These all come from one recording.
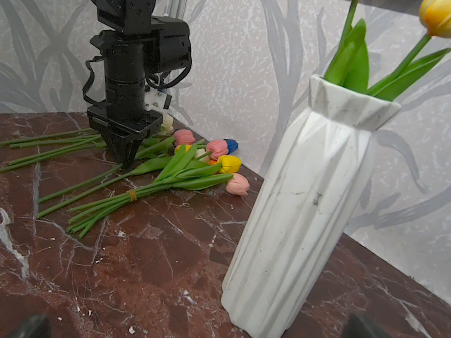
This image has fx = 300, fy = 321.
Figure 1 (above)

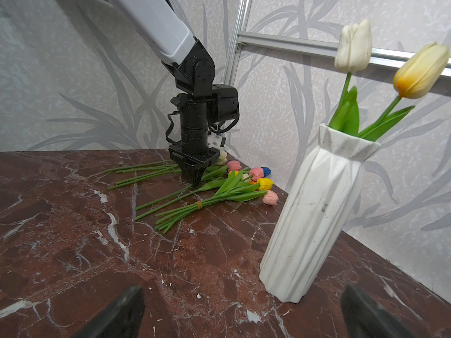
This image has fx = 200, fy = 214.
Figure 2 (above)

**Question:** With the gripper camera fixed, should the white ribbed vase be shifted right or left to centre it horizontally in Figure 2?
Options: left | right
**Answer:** left

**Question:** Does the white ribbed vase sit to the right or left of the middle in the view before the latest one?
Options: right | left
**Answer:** right

